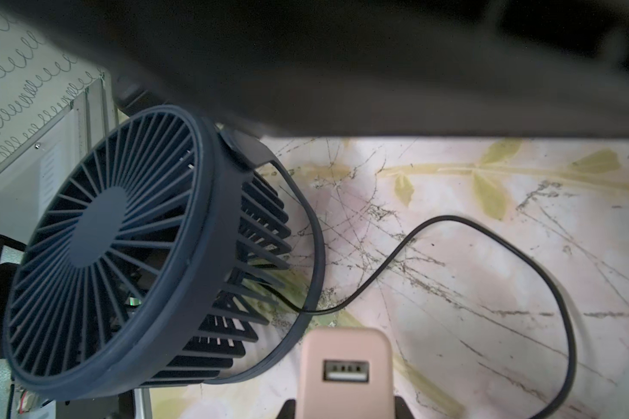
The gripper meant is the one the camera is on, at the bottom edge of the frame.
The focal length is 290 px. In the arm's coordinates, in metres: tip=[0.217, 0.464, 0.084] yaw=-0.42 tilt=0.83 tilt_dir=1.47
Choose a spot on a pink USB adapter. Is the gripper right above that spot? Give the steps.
Pink USB adapter: pixel (344, 348)
Where the gripper would land: (341, 410)
Gap right in the image ≈ 0.007 m
Gap up in the image ≈ 0.018 m
Image right, in the arm's axes = (cos(yaw), sin(yaw)) = (cos(-0.42), sin(-0.42)) = (0.913, -0.408)
Image up, in the arm's axes = (-sin(yaw), cos(yaw)) = (0.408, 0.913)
Move = gap right × image right + gap up × image up = 0.007 × (0.913, -0.408) + 0.018 × (0.408, 0.913) = (0.014, 0.014) m
New position = tip + move = (0.217, 0.464) + (0.014, 0.014) = (0.231, 0.478) m
Length of the move = √(0.014² + 0.014²) = 0.01980 m
Lined up (within 0.02 m)? 0.01980 < 0.02, so yes
